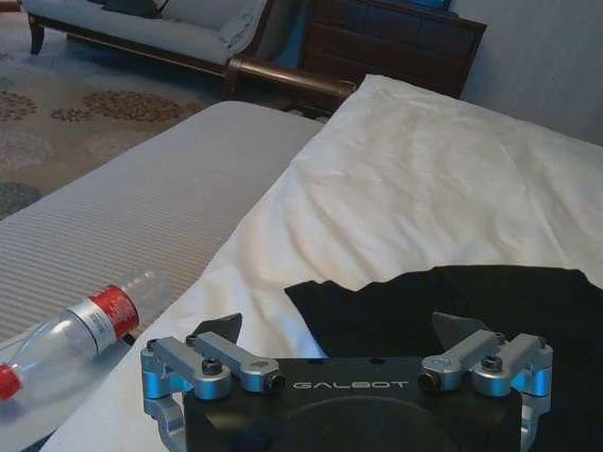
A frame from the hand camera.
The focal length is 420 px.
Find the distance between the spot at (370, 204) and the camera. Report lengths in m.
0.58 m

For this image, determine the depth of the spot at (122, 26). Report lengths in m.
2.84 m

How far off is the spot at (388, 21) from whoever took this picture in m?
2.69 m

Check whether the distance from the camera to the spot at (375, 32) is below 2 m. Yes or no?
No

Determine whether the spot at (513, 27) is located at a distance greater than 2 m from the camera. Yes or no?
Yes

